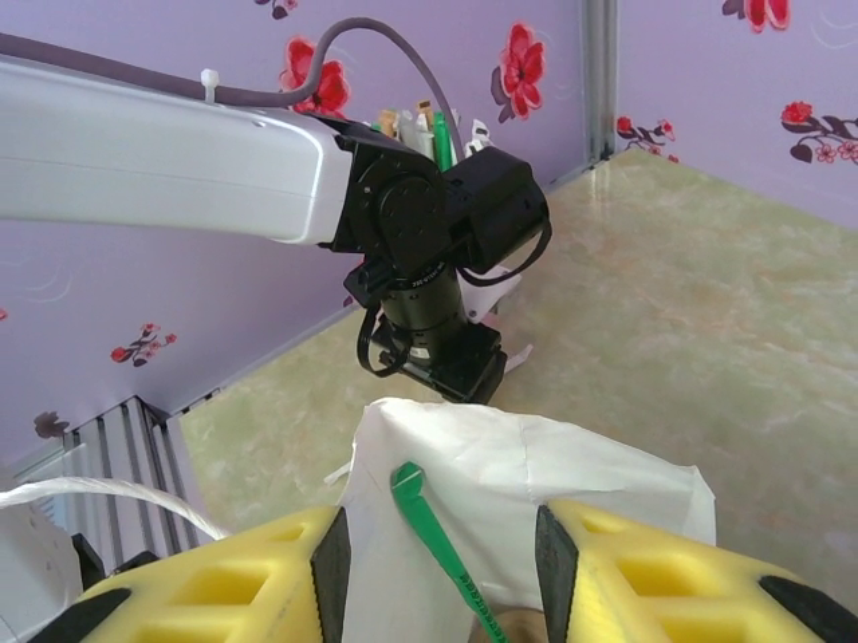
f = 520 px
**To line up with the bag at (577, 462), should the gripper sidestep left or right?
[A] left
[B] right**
B

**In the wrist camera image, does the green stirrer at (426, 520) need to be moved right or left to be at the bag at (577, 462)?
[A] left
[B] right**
B

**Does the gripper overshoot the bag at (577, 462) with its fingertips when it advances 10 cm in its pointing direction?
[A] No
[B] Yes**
B

